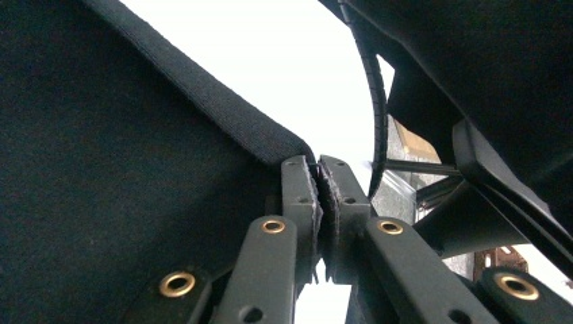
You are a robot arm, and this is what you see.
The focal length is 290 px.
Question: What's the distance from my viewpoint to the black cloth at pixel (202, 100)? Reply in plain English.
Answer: Measured from the camera, the black cloth at pixel (202, 100) is 14.9cm away.

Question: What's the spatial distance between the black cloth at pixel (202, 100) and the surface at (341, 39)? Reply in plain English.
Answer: The 3D distance between the black cloth at pixel (202, 100) and the surface at (341, 39) comes to 23.0cm.

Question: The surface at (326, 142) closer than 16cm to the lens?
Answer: no

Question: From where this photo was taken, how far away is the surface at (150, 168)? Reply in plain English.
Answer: The estimated depth of the surface at (150, 168) from the camera is 15.4cm.

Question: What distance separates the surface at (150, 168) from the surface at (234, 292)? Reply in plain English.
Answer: The straight-line distance between the surface at (150, 168) and the surface at (234, 292) is 12.1cm.

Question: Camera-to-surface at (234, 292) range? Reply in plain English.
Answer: From the viewpoint of this photo, the surface at (234, 292) is 5.2cm away.

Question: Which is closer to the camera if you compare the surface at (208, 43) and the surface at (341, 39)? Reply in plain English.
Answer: Of the surface at (208, 43) and the surface at (341, 39), the lower depth value goes to the surface at (208, 43).

